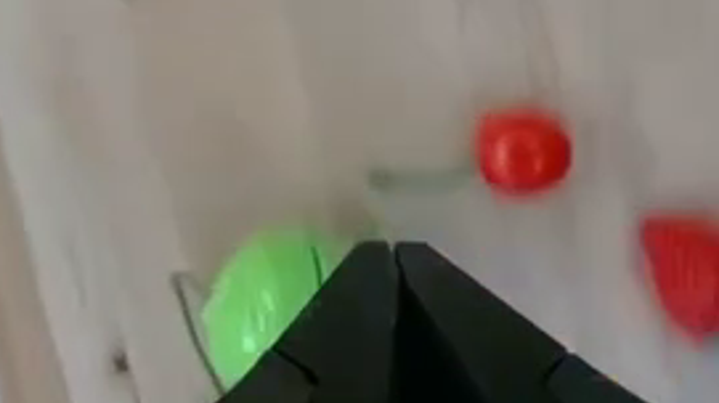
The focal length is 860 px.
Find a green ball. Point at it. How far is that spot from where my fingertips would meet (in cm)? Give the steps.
Where the fingertips would meet: at (407, 288), depth ≈ 11.0 cm
Green ball: at (282, 263), depth ≈ 23.4 cm
Ahead = object depth - fingertip depth = 23.4 - 11.0 = 12.4 cm
Right of the fingertips ≈ -2.2 cm
Down from the fingertips ≈ 1.5 cm
Straight-line distance = √(ahead² + right² + down²) = √(12.4² + (-2.2)² + 1.5²) = 12.7 cm
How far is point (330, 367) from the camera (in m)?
0.07
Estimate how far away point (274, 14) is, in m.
0.24
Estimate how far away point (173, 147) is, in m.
0.24
